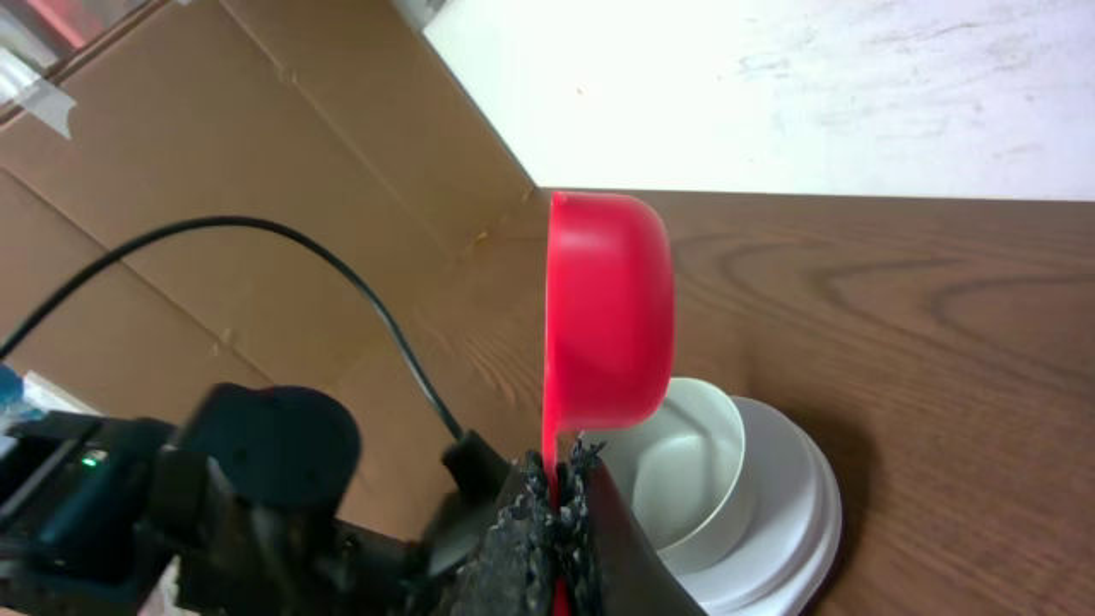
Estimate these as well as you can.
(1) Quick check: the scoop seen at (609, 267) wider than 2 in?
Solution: No
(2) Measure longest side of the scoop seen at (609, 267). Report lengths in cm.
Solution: Around 4.1 cm
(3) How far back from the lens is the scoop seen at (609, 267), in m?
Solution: Around 0.091 m
